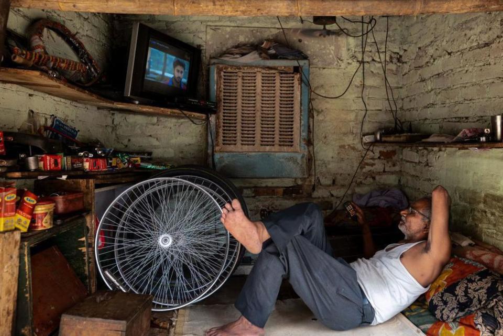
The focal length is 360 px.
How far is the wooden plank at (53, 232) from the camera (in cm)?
186.2
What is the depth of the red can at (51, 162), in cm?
209.6
